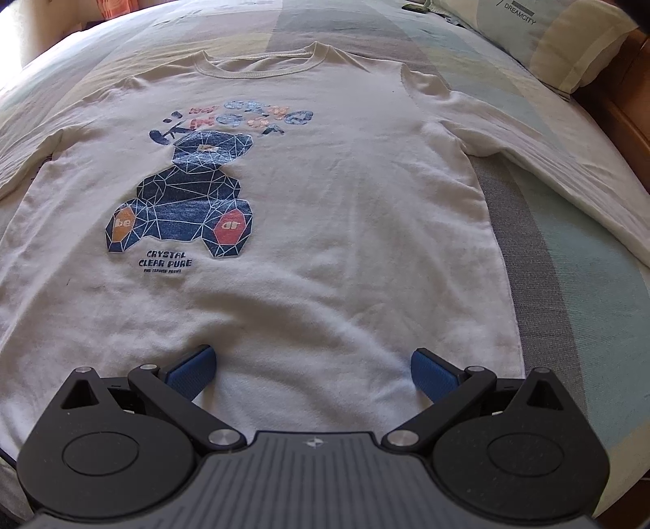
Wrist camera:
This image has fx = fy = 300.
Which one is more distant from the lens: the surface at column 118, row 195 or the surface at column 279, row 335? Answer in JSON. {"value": "surface at column 118, row 195"}
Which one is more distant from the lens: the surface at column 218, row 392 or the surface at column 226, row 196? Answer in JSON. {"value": "surface at column 226, row 196"}
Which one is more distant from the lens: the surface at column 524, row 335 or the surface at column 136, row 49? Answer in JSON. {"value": "surface at column 136, row 49"}
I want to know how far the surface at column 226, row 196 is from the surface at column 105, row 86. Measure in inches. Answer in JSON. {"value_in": 13.9}
